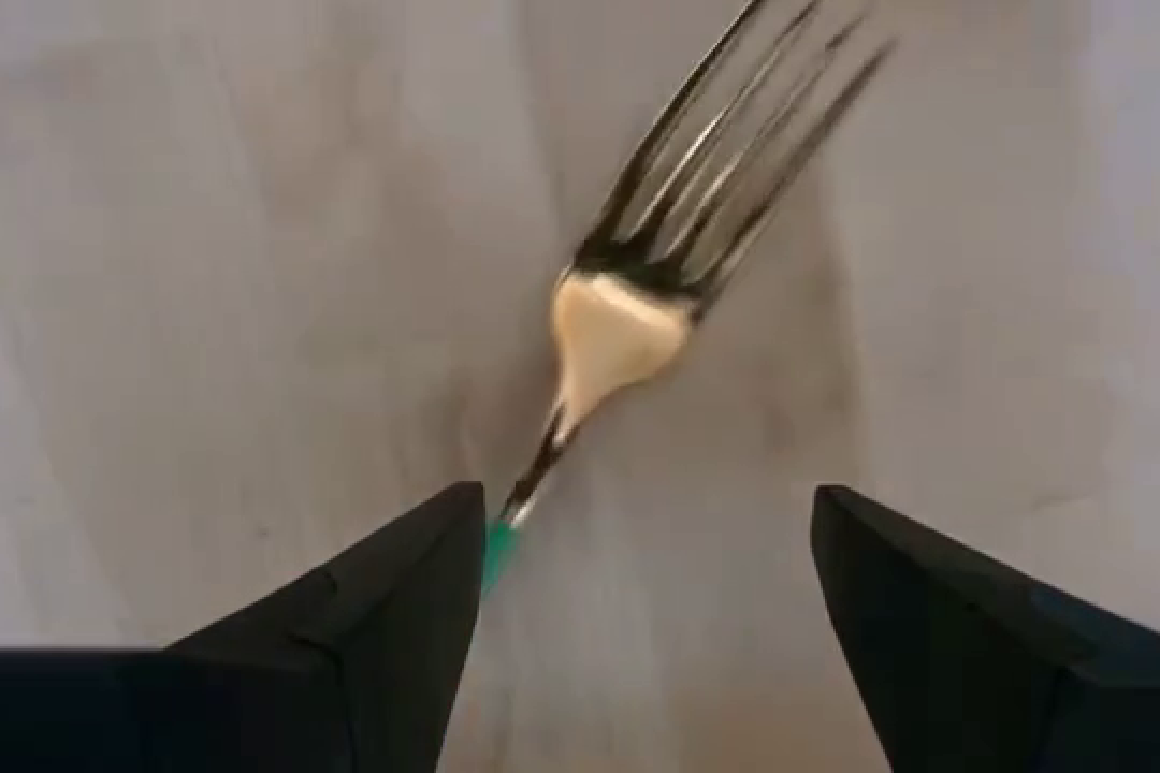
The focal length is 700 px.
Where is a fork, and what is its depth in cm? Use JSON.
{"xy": [662, 248], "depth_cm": 12.3}
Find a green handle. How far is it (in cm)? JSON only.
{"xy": [501, 537], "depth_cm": 13.1}
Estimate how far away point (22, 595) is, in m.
0.125
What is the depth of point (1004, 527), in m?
0.138
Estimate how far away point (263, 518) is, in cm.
12.6
